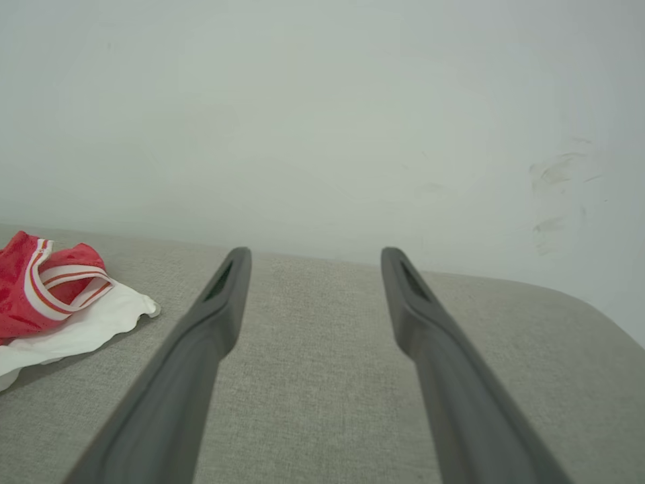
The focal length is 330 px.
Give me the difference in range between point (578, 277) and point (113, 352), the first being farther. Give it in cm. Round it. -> 37 centimetres
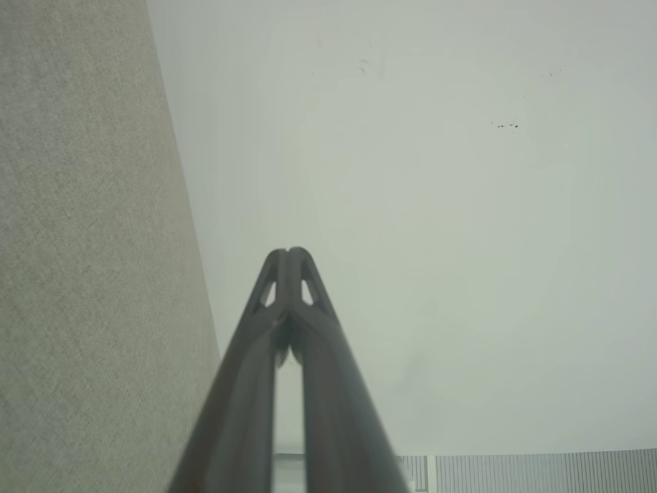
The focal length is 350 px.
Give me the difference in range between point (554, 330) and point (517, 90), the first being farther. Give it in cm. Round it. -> 21 centimetres
